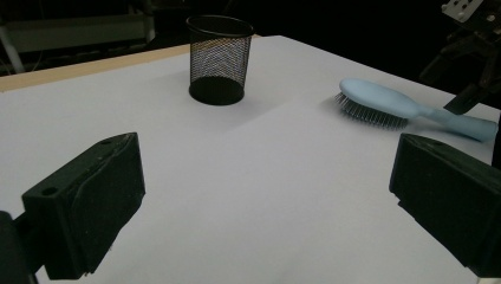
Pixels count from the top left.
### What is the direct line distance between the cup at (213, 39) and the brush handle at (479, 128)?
39.6 centimeters

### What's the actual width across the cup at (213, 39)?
7.4 centimeters

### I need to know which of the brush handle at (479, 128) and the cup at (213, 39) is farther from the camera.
The brush handle

